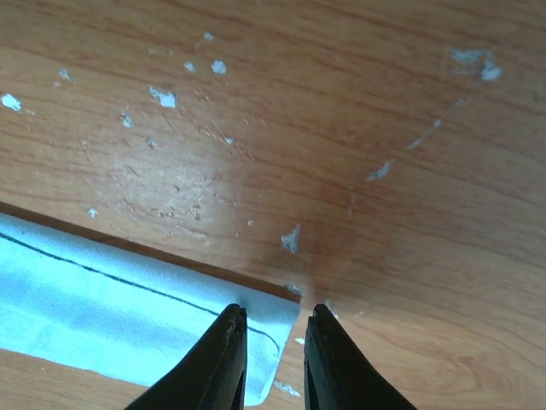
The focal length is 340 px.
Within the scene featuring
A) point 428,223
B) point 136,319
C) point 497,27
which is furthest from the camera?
point 136,319

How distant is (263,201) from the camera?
88 mm

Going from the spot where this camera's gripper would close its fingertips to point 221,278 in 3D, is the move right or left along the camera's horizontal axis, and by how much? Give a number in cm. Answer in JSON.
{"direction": "left", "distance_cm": 1.7}

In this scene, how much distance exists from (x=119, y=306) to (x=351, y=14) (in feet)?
0.347

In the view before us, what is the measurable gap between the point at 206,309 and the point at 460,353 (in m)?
0.081

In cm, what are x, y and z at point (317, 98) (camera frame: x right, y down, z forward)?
(1.0, -2.4, 7.5)

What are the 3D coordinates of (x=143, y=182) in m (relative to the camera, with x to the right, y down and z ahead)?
(-0.035, -0.006, 0.090)

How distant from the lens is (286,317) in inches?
4.02

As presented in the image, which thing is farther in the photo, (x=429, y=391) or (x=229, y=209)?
(x=429, y=391)

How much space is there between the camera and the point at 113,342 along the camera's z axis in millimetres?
116

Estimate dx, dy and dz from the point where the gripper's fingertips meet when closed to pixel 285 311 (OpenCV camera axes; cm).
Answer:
(0.2, 0.0, 0.6)

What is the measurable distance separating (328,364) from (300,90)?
5.8 centimetres

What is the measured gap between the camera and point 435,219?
0.085 m

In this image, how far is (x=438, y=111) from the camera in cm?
7.3

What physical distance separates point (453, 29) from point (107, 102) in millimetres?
79

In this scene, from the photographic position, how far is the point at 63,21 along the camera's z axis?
74mm

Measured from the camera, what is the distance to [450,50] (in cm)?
6.8

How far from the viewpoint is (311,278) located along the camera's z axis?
97 millimetres

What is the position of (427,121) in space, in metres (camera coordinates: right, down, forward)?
(0.035, -0.018, 0.074)

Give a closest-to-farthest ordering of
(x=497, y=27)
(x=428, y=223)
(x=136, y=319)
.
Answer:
(x=497, y=27), (x=428, y=223), (x=136, y=319)

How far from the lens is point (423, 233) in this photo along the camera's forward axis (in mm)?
87

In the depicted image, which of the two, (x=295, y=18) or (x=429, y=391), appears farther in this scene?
(x=429, y=391)

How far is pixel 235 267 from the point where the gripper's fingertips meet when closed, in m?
0.019

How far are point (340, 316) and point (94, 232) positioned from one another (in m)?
0.079

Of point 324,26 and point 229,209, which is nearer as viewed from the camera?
point 324,26

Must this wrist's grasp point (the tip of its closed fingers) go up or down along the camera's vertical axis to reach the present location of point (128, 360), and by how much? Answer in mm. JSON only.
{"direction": "down", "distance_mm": 24}

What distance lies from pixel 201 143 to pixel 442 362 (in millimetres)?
100
